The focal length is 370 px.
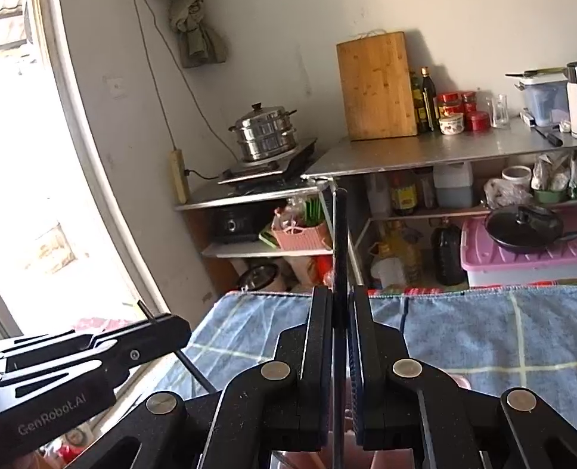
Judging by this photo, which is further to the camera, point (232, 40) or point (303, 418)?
point (232, 40)

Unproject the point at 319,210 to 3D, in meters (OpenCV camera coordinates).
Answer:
(0.116, -0.093, 1.392)

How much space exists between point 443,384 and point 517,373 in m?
0.397

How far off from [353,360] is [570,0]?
1.642 metres

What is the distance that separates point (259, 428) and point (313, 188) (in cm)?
122.4

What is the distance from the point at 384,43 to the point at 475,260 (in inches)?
36.82

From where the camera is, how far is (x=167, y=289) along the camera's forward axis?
158.6 centimetres

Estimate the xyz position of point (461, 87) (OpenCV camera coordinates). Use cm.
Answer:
(70.1, -60.4, 130.2)

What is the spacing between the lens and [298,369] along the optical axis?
0.085 metres

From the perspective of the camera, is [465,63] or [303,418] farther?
[465,63]

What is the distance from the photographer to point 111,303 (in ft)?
8.128

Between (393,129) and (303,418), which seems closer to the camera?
(303,418)

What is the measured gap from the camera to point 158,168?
1519 mm

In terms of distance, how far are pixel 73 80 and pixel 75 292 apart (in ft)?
7.583

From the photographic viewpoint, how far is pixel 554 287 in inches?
17.09

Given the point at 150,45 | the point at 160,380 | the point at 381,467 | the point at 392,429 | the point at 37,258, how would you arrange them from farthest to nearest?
the point at 37,258
the point at 150,45
the point at 160,380
the point at 381,467
the point at 392,429

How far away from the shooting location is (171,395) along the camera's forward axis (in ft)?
0.245

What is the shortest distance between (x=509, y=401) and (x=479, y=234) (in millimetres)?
1422

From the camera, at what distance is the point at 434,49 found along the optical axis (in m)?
1.277

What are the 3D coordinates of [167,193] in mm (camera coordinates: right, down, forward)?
(-542, -172, 1573)

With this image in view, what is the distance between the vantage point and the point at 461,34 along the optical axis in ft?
3.927

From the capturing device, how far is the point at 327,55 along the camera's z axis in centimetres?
149.1

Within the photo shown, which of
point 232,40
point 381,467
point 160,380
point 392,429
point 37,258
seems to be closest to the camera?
point 392,429
